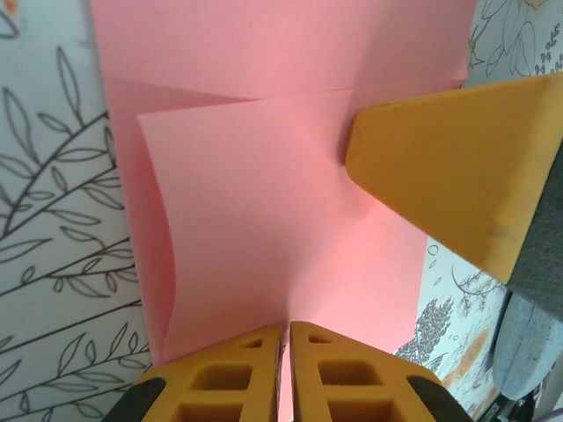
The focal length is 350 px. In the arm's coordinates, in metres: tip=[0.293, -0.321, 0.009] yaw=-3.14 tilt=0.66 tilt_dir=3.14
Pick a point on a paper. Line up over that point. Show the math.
Paper: pixel (325, 248)
Where the gripper would land: (282, 337)
Gap right in the picture ≈ 0.014 m
Gap up in the picture ≈ 0.023 m
Picture right, in the arm's axes = (cos(yaw), sin(yaw)) = (cos(-3.14), sin(-3.14)) = (-1.000, -0.002)
Picture up, in the arm's axes = (-sin(yaw), cos(yaw)) = (0.002, -1.000)
Move = gap right × picture right + gap up × picture up = 0.014 × (-1.000, -0.002) + 0.023 × (0.002, -1.000) = (-0.014, -0.023) m
New position = tip + move = (0.293, -0.321) + (-0.014, -0.023) = (0.279, -0.344) m
Length of the move = √((-0.014)² + (-0.023)²) = 0.027 m
Already lined up (within 0.02 m)? 0.027 ≥ 0.02, so no
